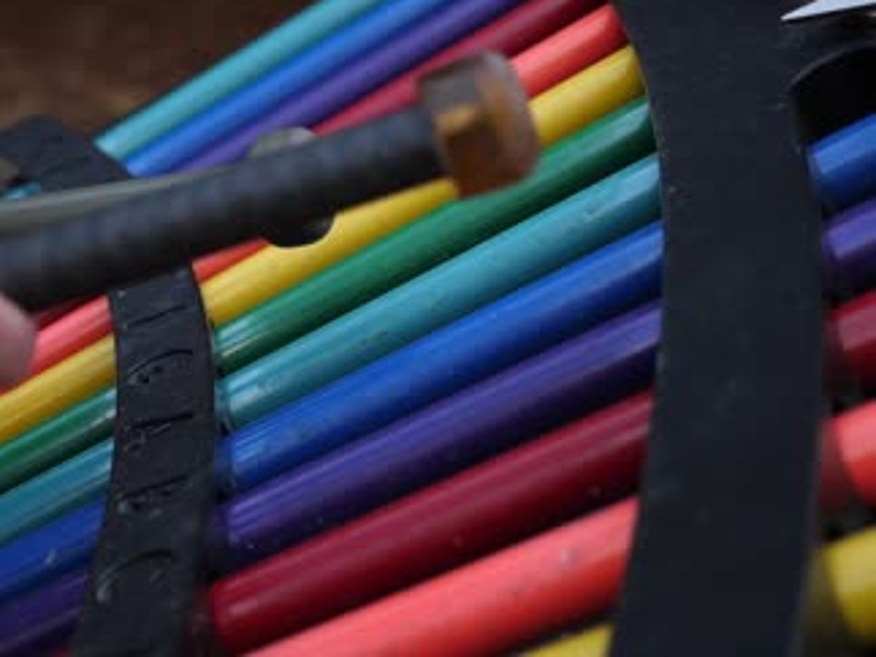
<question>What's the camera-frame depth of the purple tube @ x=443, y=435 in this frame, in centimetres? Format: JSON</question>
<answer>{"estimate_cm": 120}</answer>
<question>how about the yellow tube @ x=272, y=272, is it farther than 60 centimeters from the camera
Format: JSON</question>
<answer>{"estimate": true}</answer>
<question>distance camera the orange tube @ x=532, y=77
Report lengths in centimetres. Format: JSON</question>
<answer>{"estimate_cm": 139}</answer>
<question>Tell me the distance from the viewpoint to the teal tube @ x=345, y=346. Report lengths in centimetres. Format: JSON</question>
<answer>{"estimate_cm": 129}</answer>
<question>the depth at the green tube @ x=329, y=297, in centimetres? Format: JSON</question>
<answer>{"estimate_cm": 133}</answer>
